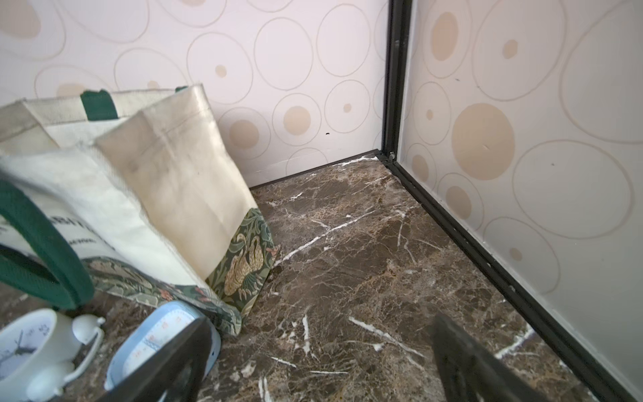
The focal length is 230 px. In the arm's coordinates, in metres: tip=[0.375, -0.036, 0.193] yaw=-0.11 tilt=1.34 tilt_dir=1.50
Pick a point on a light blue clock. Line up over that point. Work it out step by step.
Light blue clock: at (153, 341)
Going straight down, the gripper lands: below the image
Gap right in the image: about -0.211 m
Gap up in the image: about 0.055 m
Image right, in the arm's axes = (cos(yaw), sin(yaw)) = (cos(-0.11), sin(-0.11)) = (0.994, -0.110)
Image up, in the arm's axes = (-sin(yaw), cos(yaw)) = (0.110, 0.994)
Move = gap right * image right + gap up * image up = -0.211 * (0.994, -0.110) + 0.055 * (0.110, 0.994) = (-0.204, 0.078) m
Target = tip + move = (0.375, -0.036) + (-0.204, 0.078) = (0.171, 0.042) m
Distance to move = sqrt((-0.204)^2 + 0.078^2) = 0.218 m
Lined up to begin with (within 0.02 m)? 0.218 >= 0.02, so no
